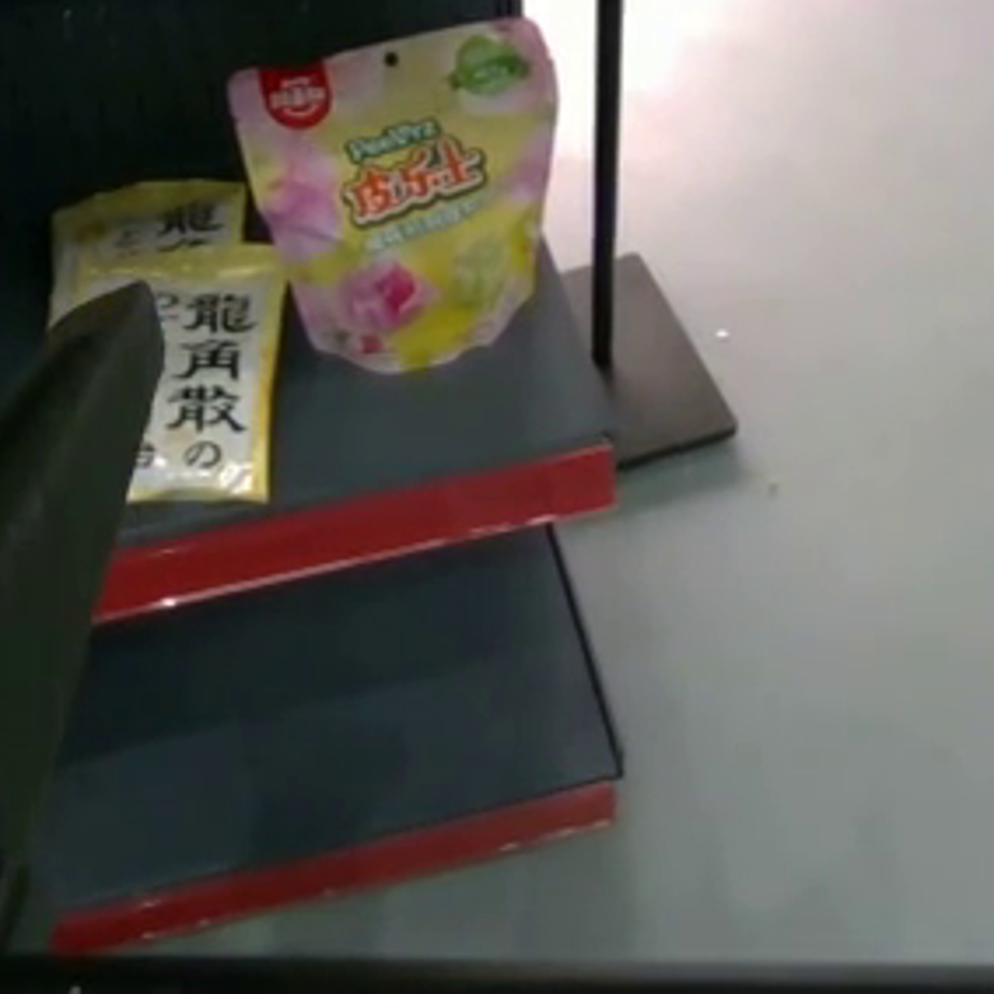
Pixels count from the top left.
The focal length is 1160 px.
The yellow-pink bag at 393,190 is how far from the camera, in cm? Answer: 63.2 cm
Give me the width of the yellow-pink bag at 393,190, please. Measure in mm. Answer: 159 mm
